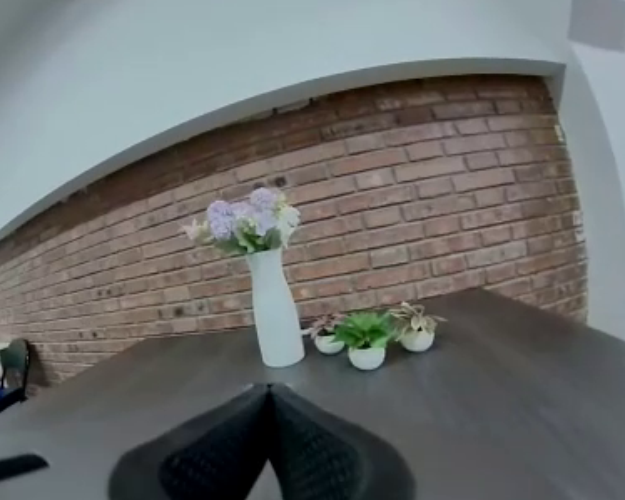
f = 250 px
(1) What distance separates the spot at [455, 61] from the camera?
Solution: Around 60.3 cm.
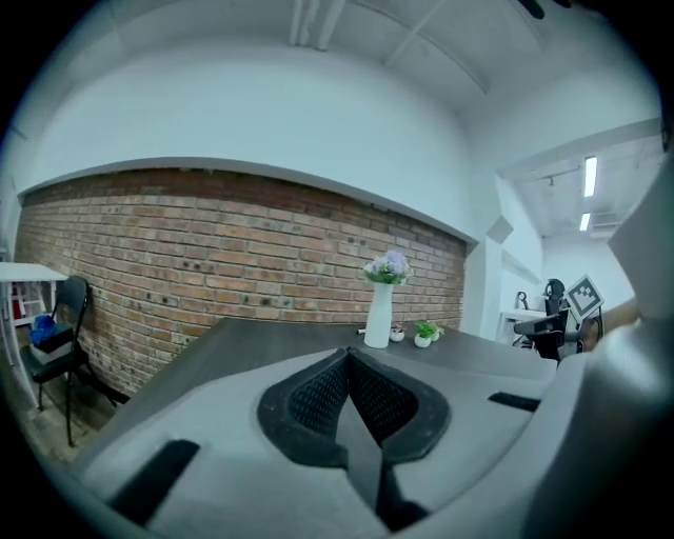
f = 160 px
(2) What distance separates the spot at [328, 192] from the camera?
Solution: Around 78.3 cm.
